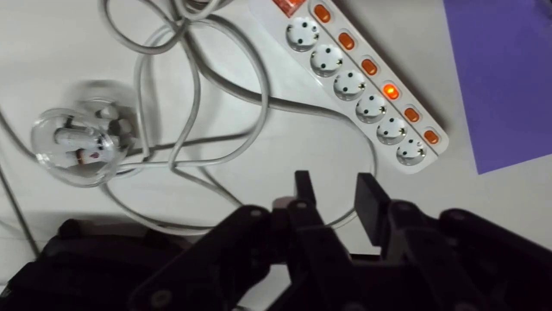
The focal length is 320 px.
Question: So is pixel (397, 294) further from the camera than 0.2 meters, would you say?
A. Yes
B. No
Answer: B. No

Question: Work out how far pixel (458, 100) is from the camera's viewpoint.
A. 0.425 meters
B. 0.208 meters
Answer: A. 0.425 meters

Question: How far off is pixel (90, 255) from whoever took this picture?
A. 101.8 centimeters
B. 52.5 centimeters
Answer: B. 52.5 centimeters

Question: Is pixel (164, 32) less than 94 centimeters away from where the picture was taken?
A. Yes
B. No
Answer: A. Yes

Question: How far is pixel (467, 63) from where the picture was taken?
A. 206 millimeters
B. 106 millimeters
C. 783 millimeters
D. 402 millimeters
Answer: D. 402 millimeters

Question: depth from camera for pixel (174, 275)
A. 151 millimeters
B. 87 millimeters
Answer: B. 87 millimeters

